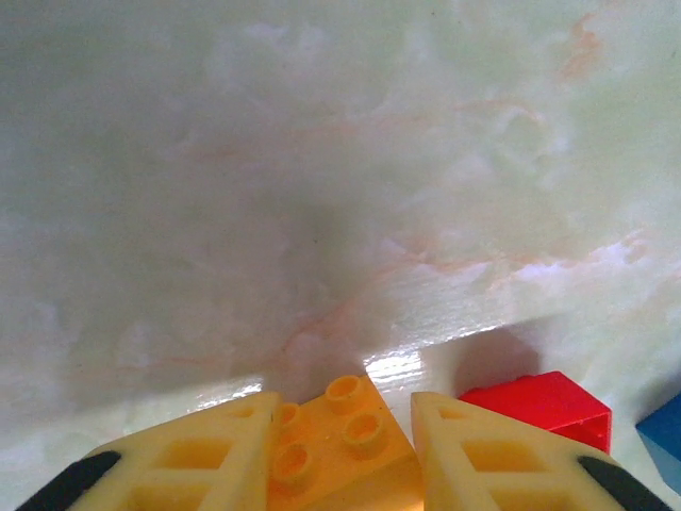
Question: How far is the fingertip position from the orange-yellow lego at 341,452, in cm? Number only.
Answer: 1.5

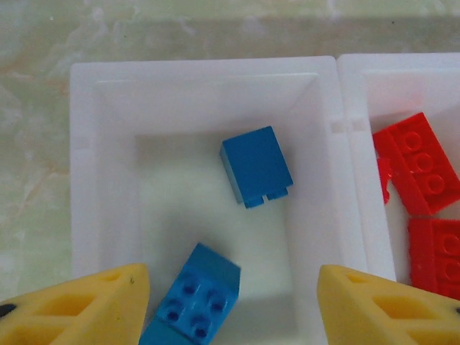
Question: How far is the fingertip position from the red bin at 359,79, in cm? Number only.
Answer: 10.2

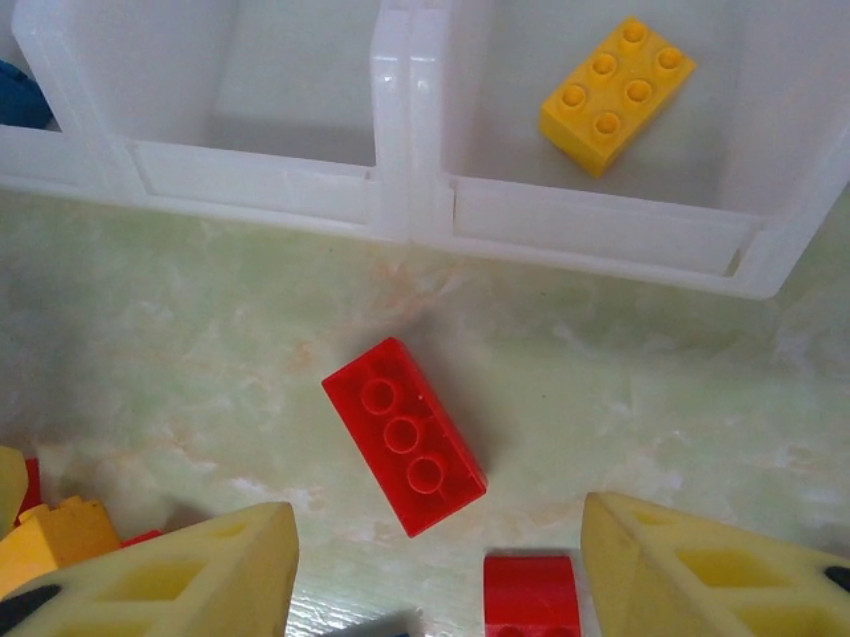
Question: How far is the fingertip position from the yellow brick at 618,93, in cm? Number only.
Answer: 16.4

